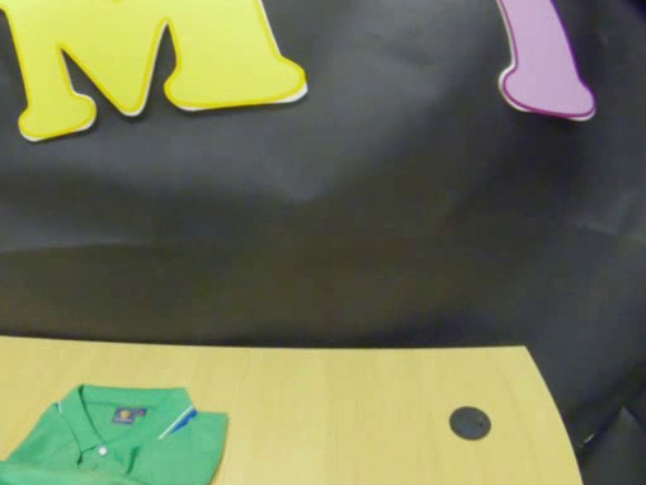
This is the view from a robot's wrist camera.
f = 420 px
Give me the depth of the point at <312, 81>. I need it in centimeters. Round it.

39

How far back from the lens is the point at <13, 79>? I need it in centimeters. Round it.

36

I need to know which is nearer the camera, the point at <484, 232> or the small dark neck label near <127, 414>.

small dark neck label near <127, 414>

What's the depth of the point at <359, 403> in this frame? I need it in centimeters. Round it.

44

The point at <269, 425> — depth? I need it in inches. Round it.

16

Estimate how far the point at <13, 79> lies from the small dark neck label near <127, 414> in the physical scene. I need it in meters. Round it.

0.50

